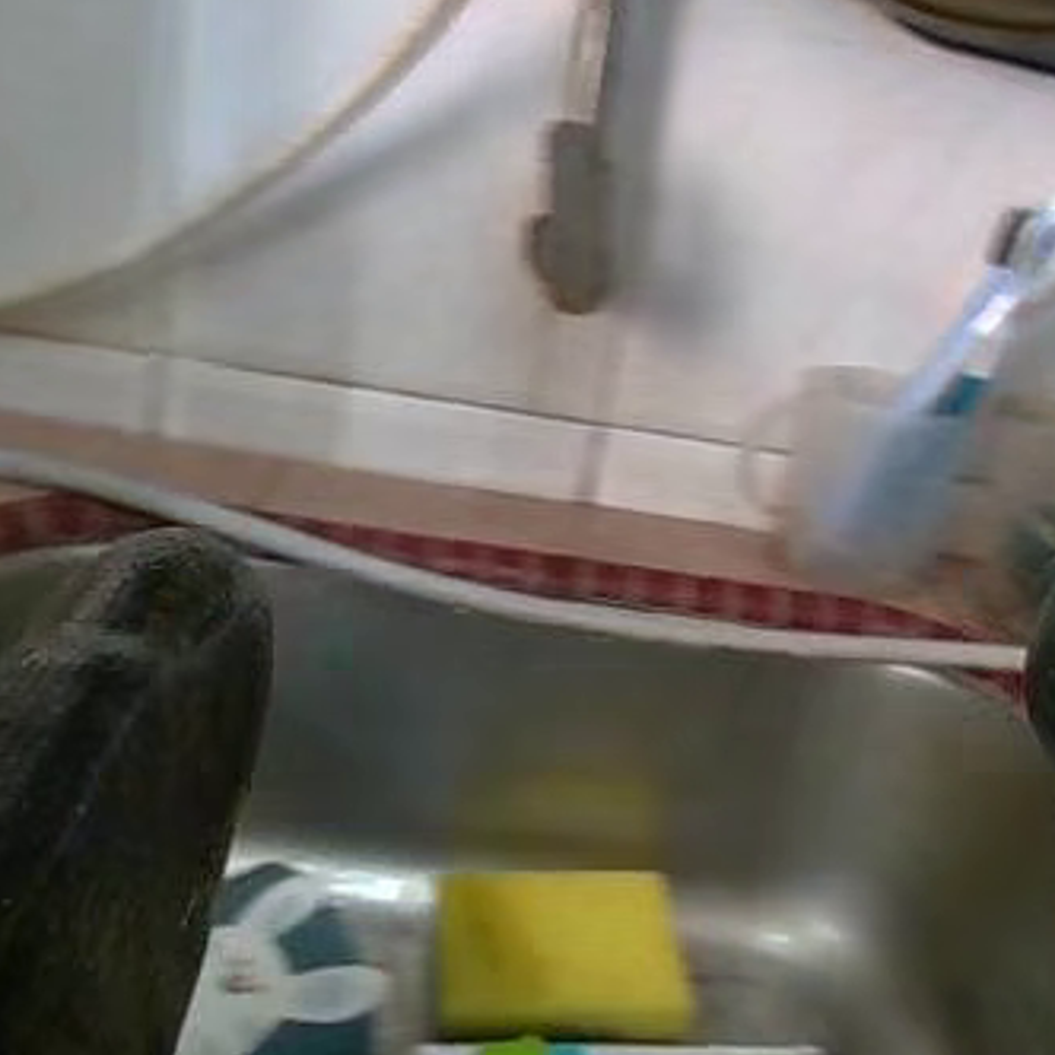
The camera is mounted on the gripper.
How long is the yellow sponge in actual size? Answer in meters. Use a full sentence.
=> The physical length of the yellow sponge comes to roughly 0.090 metres.
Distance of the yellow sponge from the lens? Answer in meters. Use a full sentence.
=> The camera sees the yellow sponge at a depth of 0.482 metres.
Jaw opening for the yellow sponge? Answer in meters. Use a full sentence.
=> To grasp the yellow sponge, the gripper must open about 0.062 metres.
